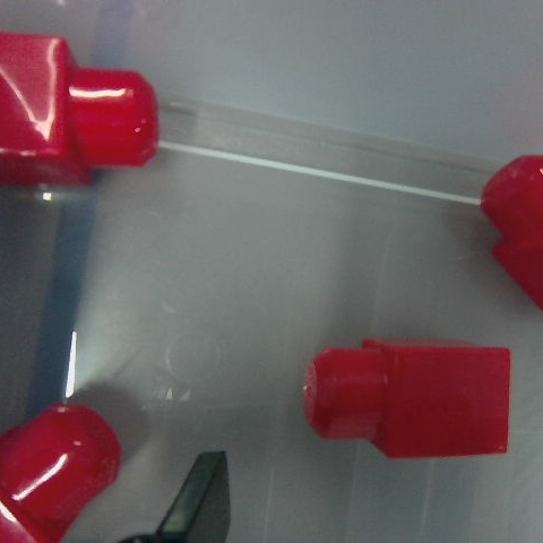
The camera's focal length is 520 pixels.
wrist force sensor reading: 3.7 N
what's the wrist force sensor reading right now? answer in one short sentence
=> the wrist force sensor reads 3.7 N.
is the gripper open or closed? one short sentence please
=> i can't tell, since only a bit of something dark shows at the bottom edge.
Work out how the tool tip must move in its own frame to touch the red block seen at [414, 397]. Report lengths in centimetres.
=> right: 0.7 cm, up: 2.5 cm, back: 1.2 cm
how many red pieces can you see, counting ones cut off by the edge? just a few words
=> four red pieces
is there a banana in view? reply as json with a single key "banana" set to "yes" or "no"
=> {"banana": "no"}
